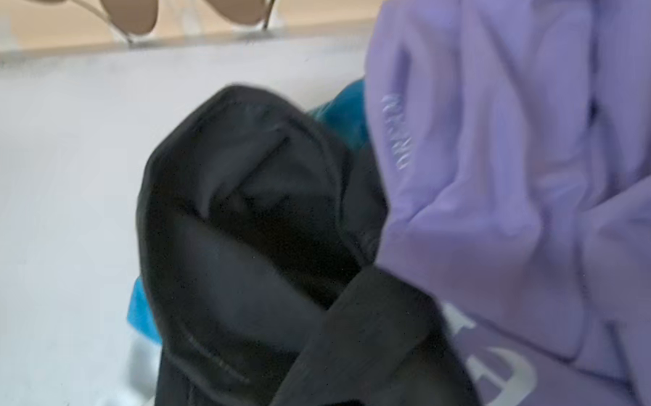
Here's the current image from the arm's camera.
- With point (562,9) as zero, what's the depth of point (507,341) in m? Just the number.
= -0.035
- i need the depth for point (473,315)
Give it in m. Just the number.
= 0.193
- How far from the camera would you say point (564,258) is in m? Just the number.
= 0.197
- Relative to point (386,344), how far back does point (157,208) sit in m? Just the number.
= 0.041
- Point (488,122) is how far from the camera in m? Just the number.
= 0.211
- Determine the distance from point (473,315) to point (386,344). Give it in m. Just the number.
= 0.035
